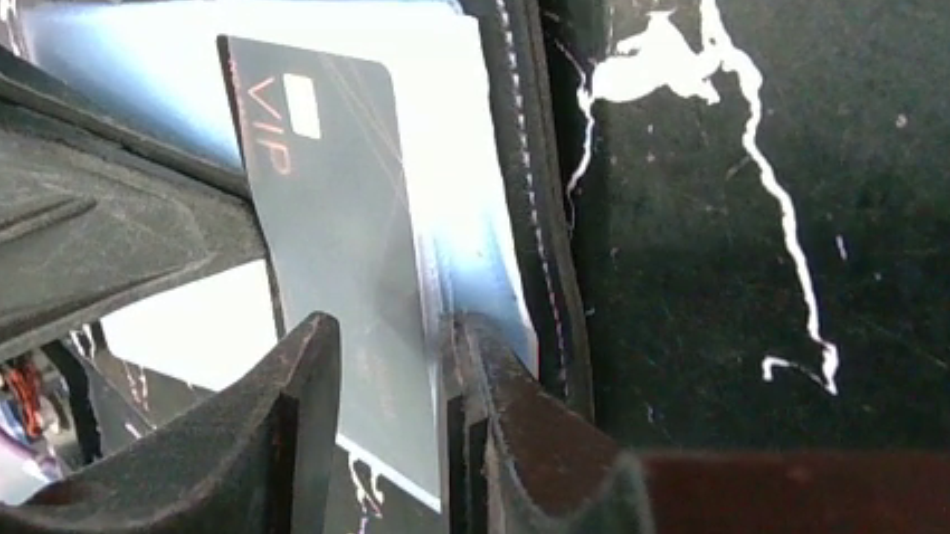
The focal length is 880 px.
How far to go forward till I'm level with the black VIP credit card at (316, 119)? No need to be exact. Spell it out.
three centimetres
The black VIP credit card at (316, 119), relative to the gripper: left side or right side?
left
